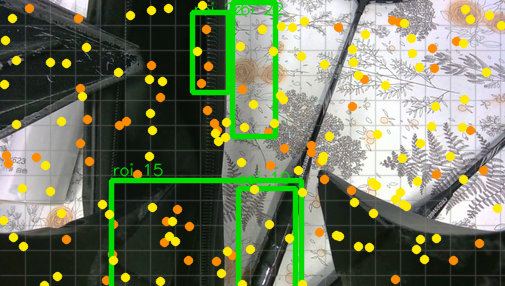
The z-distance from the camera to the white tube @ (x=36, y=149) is 285 mm.
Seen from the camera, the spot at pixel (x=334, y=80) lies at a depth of 318 mm.
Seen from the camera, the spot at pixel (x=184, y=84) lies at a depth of 132 mm.
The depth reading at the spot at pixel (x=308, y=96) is 321 mm.
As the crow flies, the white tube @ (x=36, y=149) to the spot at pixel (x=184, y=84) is 260 mm.
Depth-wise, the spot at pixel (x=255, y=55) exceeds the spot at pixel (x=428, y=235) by 288 mm.
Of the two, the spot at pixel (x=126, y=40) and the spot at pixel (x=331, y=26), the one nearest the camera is the spot at pixel (x=126, y=40).
